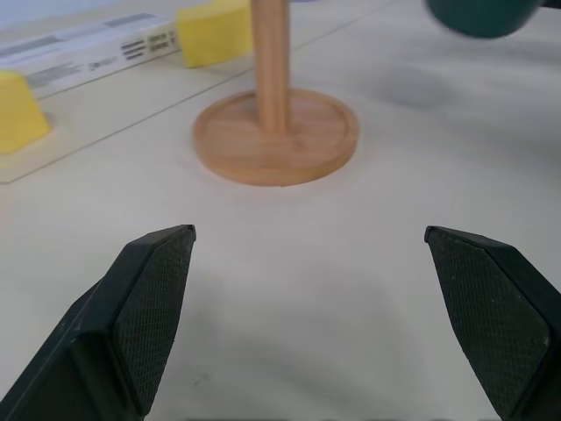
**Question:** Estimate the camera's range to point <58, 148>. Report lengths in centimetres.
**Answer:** Roughly 27 centimetres.

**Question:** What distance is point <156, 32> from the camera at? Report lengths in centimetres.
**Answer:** Roughly 38 centimetres.

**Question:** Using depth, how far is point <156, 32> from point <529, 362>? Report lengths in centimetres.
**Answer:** Roughly 43 centimetres.

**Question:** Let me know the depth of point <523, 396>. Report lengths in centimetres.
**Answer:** Roughly 6 centimetres.

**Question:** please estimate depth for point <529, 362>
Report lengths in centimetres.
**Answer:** Roughly 6 centimetres.

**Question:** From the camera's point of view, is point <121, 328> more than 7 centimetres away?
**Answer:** No.

